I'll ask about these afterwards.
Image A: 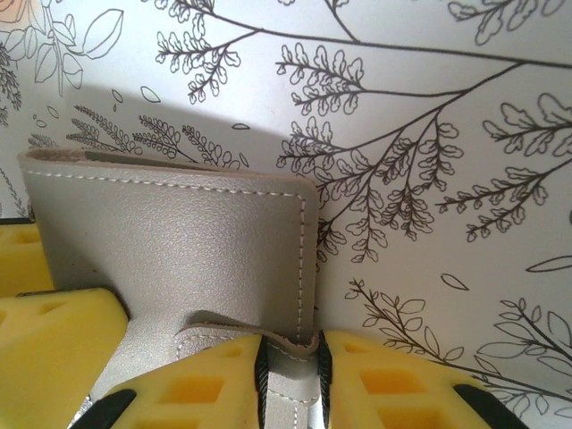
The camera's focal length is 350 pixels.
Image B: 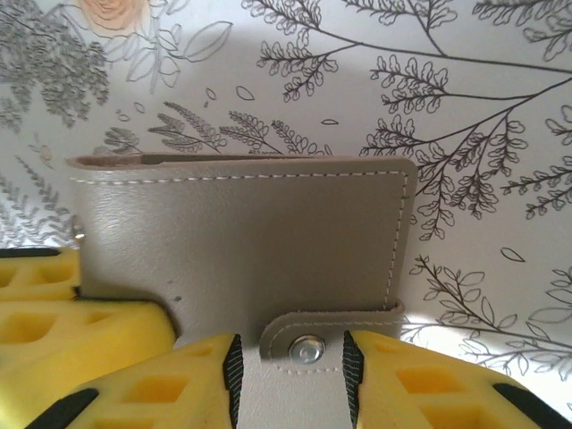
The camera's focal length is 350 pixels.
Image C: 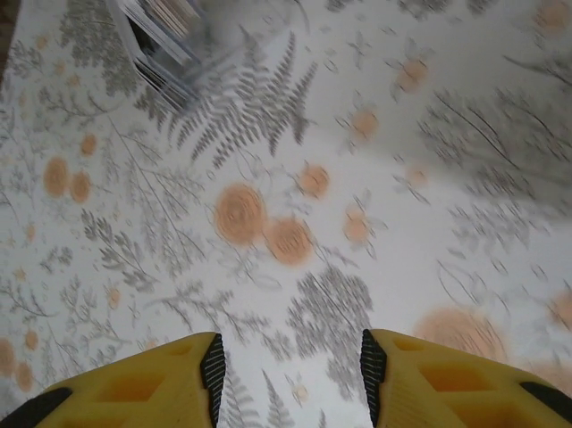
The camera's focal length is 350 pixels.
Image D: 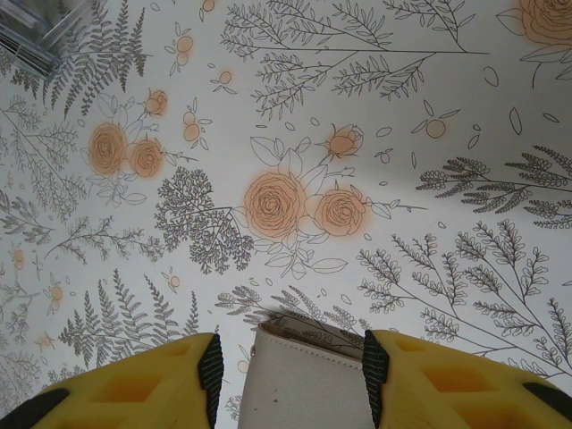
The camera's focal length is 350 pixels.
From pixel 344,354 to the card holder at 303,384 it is 0.028 m.
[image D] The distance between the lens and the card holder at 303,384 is 0.188 m.
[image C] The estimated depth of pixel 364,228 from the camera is 0.193 m.
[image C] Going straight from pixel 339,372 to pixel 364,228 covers 0.083 m.
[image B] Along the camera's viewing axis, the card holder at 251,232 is 0.085 m out.
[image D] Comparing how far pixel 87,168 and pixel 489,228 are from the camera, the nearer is pixel 489,228.
